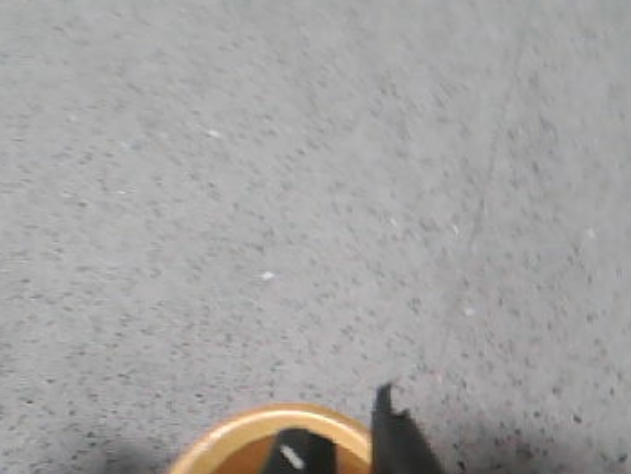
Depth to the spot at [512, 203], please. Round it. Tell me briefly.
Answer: The camera depth at the spot at [512, 203] is 41 centimeters.
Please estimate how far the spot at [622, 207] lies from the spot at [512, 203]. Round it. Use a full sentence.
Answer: Measured in 3D, the distance from the spot at [622, 207] to the spot at [512, 203] is 5 centimeters.
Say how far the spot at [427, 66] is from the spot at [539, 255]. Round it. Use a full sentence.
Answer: Measured point to point, the spot at [427, 66] and the spot at [539, 255] are 12 centimeters apart.
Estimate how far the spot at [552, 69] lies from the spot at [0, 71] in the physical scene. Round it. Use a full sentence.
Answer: The segment joining the spot at [0, 71] and the spot at [552, 69] has a length of 34 centimeters.
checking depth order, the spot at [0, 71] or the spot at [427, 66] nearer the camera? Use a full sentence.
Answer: Of the spot at [427, 66] and the spot at [0, 71], the one nearer the lens is the spot at [427, 66].
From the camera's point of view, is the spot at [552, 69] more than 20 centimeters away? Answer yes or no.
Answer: Yes.
